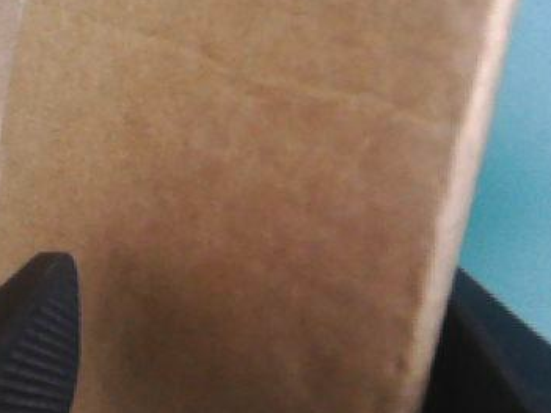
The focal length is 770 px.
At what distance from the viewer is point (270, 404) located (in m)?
0.112

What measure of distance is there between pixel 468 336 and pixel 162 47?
6.5cm

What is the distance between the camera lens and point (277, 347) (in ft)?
0.361

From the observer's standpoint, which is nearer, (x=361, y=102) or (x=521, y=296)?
(x=361, y=102)

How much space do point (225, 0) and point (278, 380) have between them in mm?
55

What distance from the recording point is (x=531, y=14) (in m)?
0.184

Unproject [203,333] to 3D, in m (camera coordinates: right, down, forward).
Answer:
(-0.011, 0.019, 0.121)

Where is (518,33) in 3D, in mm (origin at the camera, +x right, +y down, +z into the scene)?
(58, -41, 186)

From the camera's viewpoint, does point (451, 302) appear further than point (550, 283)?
No

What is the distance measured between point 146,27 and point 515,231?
0.109 meters

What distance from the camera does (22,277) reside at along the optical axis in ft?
0.354

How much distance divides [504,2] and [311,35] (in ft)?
0.087

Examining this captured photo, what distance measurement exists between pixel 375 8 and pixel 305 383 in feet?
0.164

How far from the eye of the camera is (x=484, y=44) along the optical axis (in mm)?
86

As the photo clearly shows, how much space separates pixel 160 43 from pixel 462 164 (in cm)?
5.9

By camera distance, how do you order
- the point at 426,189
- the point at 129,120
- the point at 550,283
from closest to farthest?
the point at 426,189 < the point at 129,120 < the point at 550,283

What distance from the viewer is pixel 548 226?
7.62 inches

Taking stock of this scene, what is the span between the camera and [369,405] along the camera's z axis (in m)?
0.101

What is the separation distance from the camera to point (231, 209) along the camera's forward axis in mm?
115

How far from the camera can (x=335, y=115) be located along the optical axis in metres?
0.101

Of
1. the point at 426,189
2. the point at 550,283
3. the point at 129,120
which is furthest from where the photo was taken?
the point at 550,283

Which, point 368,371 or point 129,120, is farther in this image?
point 129,120

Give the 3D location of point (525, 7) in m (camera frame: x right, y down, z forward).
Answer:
(0.059, -0.047, 0.184)
